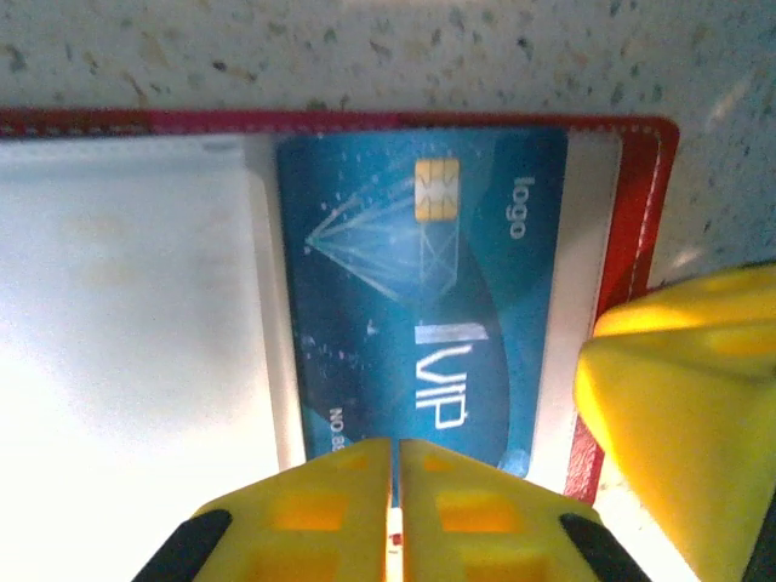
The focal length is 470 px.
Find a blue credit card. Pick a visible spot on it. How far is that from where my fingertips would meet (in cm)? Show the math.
Where the fingertips would meet: at (394, 463), depth ≈ 9.3 cm
Blue credit card: at (421, 233), depth ≈ 8.9 cm
Ahead = object depth - fingertip depth = 8.9 - 9.3 = -0.4 cm
Right of the fingertips ≈ 0.5 cm
Down from the fingertips ≈ -4.5 cm
Total distance = sqrt(ahead^2 + right^2 + down^2) = sqrt((-0.4)^2 + 0.5^2 + (-4.5)^2) = 4.5 cm
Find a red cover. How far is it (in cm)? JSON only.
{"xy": [650, 138], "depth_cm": 10.1}
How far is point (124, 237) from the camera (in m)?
0.072
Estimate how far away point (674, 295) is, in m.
0.103
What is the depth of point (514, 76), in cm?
9.1
